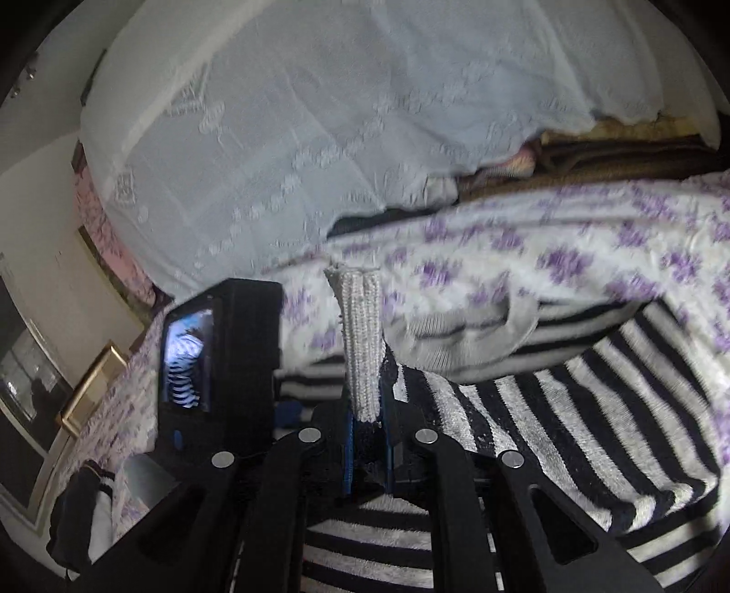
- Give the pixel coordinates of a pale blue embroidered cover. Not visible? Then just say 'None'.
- <320, 128>
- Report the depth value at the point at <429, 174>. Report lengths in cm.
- 47.7 cm
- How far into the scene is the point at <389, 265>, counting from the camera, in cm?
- 40.2 cm
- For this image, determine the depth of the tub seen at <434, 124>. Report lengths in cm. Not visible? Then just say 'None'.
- None
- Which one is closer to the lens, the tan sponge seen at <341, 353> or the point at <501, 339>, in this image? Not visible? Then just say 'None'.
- None
